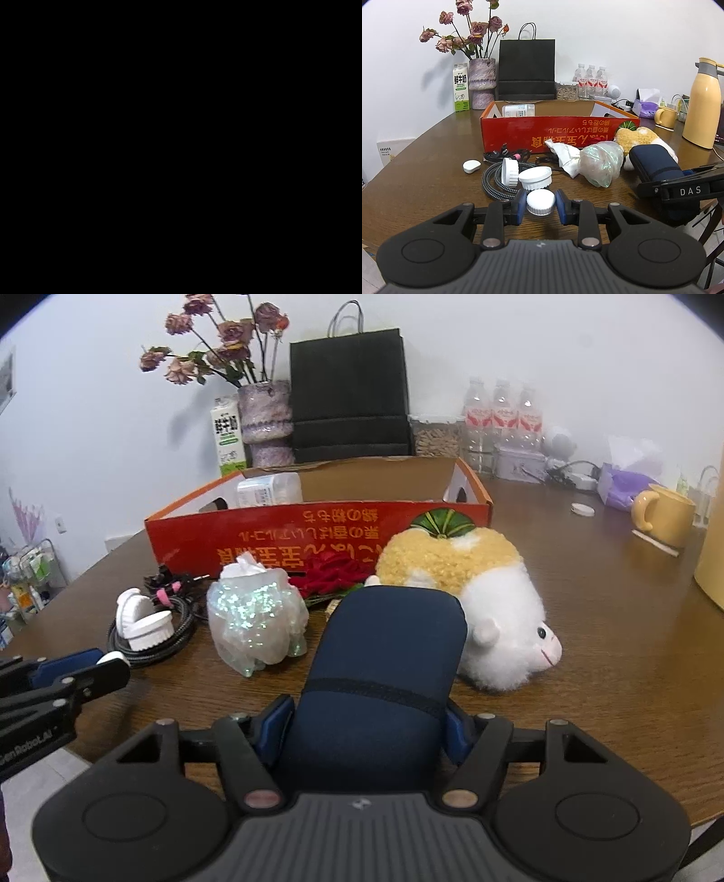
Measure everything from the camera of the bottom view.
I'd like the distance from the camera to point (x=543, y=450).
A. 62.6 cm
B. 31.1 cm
A
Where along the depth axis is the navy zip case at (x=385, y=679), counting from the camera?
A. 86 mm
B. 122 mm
B
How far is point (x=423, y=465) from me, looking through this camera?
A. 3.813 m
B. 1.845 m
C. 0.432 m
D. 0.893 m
C
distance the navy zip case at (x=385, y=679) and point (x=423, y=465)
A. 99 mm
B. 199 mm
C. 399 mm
C
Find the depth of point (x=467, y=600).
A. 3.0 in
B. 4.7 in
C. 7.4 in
C
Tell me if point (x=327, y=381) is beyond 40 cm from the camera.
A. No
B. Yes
B
